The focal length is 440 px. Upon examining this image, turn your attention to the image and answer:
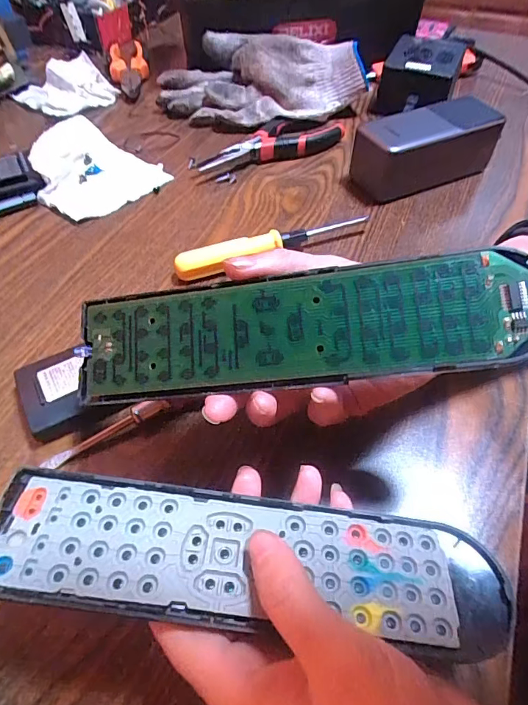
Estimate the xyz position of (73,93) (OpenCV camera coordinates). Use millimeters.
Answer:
(-215, -292, 502)

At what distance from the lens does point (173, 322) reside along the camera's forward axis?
196 millimetres

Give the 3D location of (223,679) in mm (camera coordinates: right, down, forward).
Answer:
(-13, 104, 141)

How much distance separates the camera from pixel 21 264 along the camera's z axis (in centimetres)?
34.4

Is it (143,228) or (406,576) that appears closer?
(406,576)

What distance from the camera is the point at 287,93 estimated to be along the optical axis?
1.510 feet

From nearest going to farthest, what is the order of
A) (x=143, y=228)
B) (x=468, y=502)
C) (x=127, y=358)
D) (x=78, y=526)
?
(x=78, y=526), (x=127, y=358), (x=468, y=502), (x=143, y=228)

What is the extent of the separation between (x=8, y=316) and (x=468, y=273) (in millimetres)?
294

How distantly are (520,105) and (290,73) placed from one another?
0.904ft

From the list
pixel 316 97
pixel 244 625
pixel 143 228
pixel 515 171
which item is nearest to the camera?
pixel 244 625

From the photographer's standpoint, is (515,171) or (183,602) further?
(515,171)

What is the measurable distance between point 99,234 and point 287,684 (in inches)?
13.28

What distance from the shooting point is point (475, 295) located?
169 millimetres

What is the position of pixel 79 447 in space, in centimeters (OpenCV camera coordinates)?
(-10.2, 5.3, 24.5)

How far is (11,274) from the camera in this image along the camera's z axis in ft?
1.107

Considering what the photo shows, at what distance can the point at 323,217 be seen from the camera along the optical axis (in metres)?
0.389

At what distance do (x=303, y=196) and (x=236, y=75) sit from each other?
0.211 meters

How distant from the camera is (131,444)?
0.828 feet

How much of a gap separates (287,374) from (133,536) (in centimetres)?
8.7

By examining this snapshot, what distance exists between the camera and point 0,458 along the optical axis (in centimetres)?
24.5

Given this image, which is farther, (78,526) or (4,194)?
(4,194)

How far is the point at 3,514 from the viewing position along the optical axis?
172 mm

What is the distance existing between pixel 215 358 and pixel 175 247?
19.7 cm
